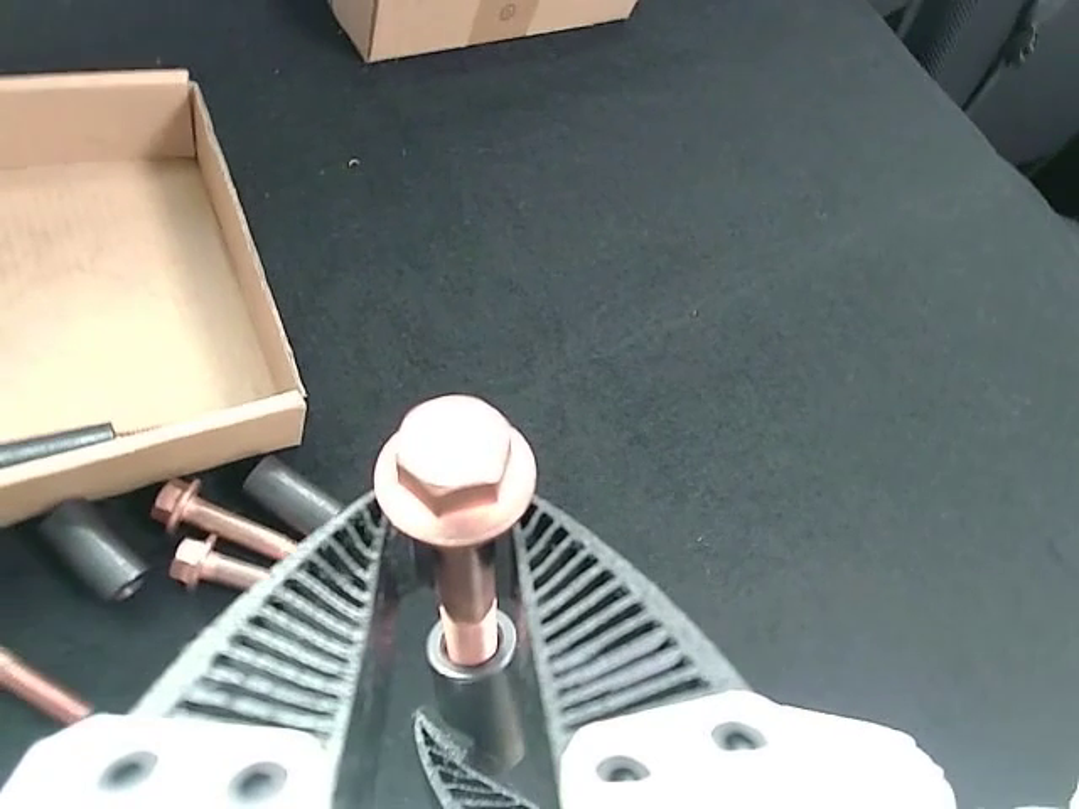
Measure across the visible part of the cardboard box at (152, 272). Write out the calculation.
True size ≈ 14.7 cm
Endpoints: (152, 71), (152, 481)
Apparent size = 481 - 71 = 410 px
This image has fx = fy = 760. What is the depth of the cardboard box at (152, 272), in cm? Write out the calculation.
Depth = focal length · true size / apparent size = 760 · 14.7 / 410 = 27.2 cm
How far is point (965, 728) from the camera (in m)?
0.326
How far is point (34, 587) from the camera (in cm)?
23.5
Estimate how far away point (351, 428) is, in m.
0.283
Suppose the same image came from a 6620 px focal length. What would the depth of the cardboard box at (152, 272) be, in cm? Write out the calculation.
Depth = focal length · true size / apparent size = 6620 · 14.7 / 410 = 237.4 cm
